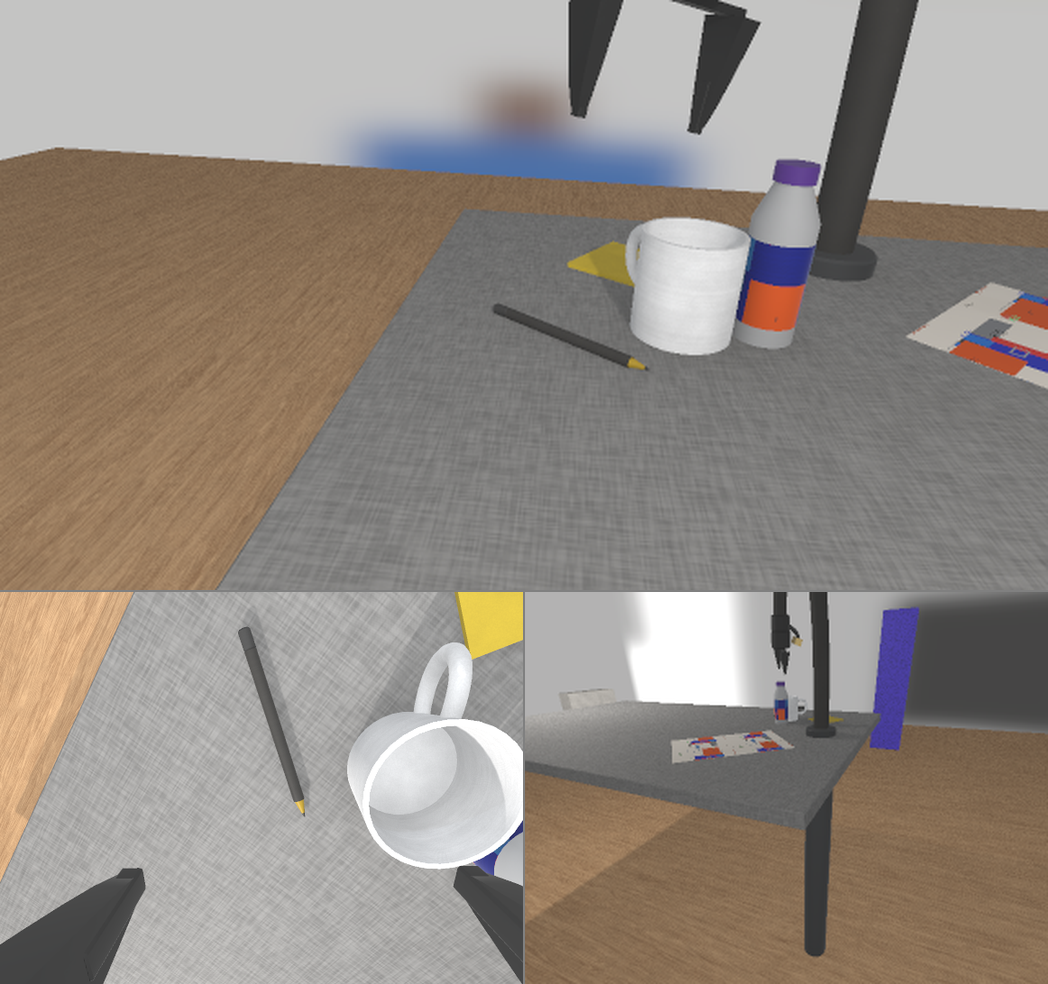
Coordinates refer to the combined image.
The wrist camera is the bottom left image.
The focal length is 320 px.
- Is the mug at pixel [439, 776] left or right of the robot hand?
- Right, as far as I can tell.
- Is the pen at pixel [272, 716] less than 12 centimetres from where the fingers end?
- nope
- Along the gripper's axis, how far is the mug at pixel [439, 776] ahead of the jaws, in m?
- The mug at pixel [439, 776]: 0.143 metres.
